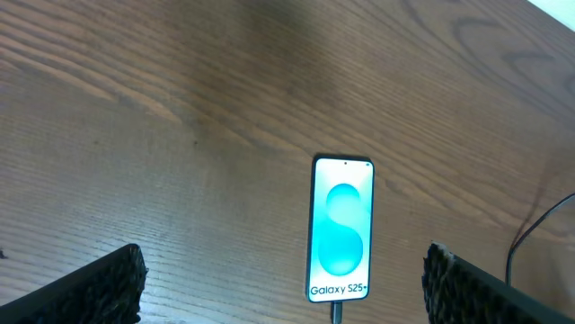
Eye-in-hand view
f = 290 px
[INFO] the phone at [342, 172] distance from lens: 32 cm
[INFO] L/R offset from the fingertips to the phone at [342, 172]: right: 6 cm
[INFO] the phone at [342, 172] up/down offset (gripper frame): down: 8 cm
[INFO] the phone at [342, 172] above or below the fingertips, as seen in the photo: above
